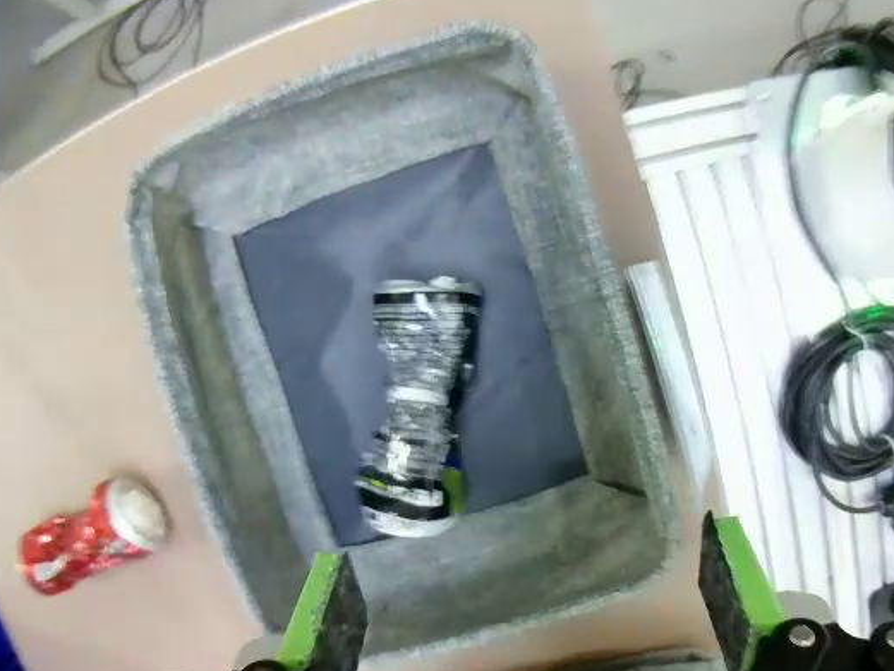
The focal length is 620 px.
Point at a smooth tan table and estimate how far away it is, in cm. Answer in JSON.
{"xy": [47, 393], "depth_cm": 36.5}
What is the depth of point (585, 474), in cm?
35.6
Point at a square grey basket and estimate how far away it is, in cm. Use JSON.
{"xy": [184, 325], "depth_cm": 30.2}
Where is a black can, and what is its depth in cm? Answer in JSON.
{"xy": [416, 405], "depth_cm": 31.4}
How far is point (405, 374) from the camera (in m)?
0.315
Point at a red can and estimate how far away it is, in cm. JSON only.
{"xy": [93, 534], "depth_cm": 33.4}
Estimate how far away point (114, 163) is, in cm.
34.7
